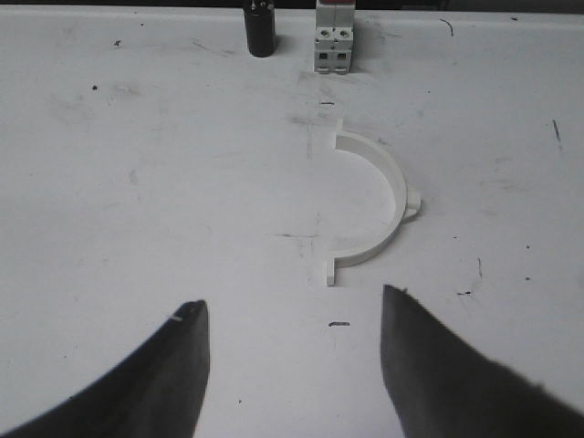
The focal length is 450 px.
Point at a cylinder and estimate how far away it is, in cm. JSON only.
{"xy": [254, 15], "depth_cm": 43.1}
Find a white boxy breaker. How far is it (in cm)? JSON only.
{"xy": [335, 15], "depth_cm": 41.5}
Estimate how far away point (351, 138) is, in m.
0.401
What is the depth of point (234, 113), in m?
0.436
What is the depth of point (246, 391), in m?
0.312
